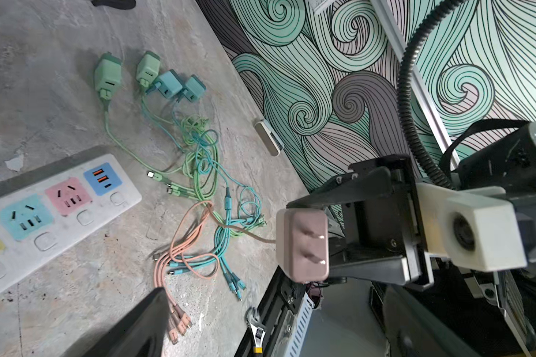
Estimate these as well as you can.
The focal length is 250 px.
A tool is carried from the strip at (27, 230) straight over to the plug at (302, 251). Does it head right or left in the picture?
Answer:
right
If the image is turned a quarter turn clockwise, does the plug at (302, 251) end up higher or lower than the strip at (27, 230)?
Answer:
lower
